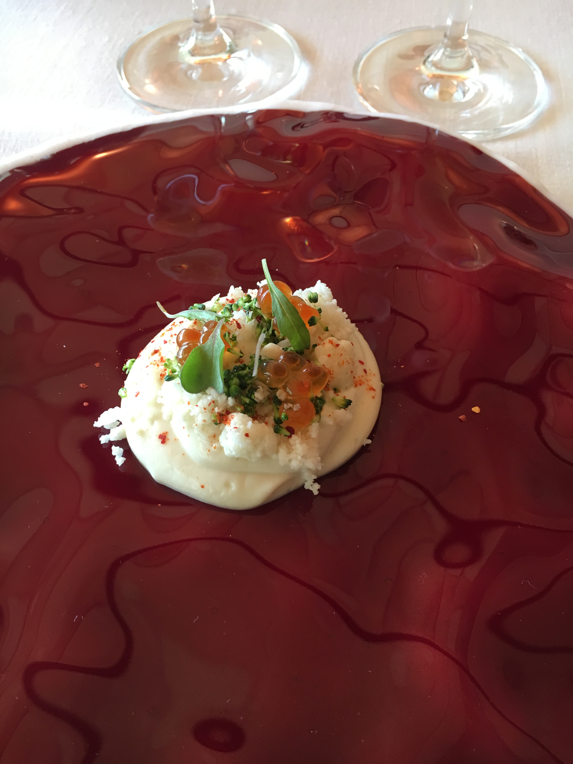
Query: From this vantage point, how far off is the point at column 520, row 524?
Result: Approx. 0.230 metres.
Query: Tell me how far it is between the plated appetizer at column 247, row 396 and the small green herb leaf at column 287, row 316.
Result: Approx. 0.023 metres.
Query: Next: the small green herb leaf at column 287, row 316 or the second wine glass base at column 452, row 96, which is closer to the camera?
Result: The small green herb leaf.
